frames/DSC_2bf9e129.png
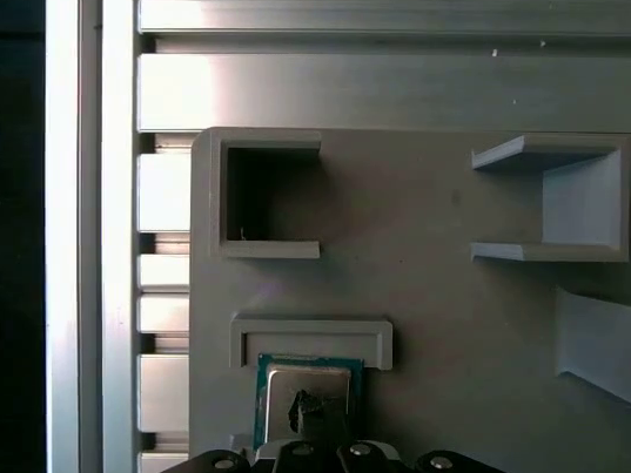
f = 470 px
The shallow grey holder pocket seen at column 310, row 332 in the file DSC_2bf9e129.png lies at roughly 169 mm from the camera.
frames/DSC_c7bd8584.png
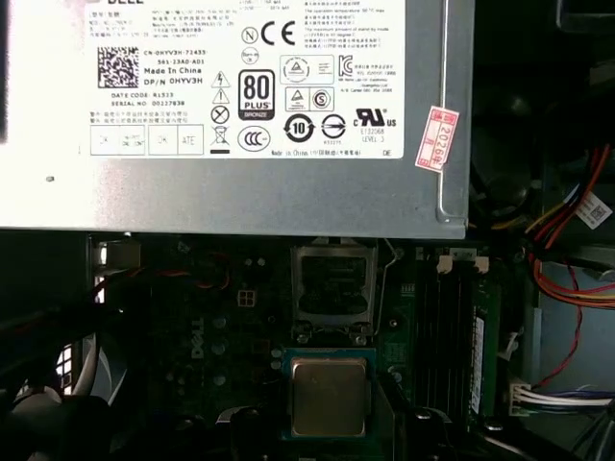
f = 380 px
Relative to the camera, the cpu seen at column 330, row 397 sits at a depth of 147 mm.
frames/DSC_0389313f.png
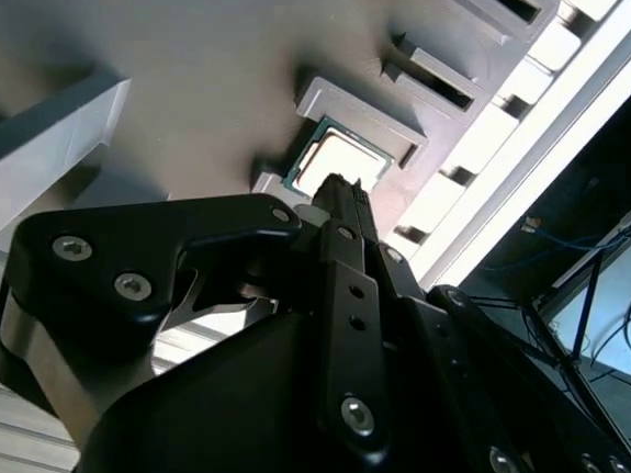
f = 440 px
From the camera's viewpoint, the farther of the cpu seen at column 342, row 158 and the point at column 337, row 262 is the cpu seen at column 342, row 158.
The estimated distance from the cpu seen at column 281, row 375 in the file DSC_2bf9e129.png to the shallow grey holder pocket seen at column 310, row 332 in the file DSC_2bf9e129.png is 18 mm.
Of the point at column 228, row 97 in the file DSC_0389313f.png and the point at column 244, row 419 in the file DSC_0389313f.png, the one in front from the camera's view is the point at column 244, row 419 in the file DSC_0389313f.png.
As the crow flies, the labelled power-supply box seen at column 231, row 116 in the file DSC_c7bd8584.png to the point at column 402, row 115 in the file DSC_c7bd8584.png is 41 mm.
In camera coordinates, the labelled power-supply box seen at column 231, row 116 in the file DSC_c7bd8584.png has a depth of 92 mm.
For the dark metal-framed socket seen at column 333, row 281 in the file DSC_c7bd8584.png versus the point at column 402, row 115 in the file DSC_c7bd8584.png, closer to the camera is the point at column 402, row 115 in the file DSC_c7bd8584.png.
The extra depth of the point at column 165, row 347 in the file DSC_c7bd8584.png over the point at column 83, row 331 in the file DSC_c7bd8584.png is 91 mm.
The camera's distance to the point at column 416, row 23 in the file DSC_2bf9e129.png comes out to 186 mm.
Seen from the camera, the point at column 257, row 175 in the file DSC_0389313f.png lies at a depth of 202 mm.
